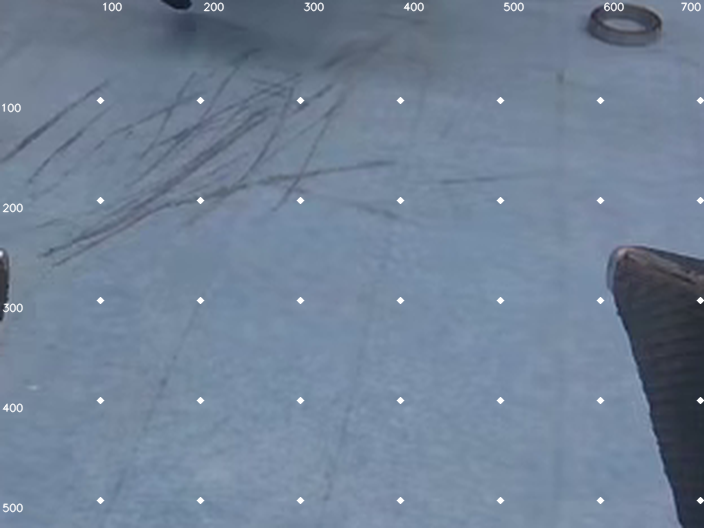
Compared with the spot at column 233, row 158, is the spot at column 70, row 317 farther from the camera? No
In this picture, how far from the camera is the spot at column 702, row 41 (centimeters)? About 29.2 cm
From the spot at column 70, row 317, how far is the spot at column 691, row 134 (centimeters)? About 17.2 cm
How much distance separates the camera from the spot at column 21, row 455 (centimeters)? About 17.2 cm
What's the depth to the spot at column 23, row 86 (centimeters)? About 26.2 cm
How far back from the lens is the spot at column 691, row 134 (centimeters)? About 25.6 cm
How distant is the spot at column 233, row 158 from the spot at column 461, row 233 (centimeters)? About 6.5 cm
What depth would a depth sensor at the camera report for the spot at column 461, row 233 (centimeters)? About 22.4 cm
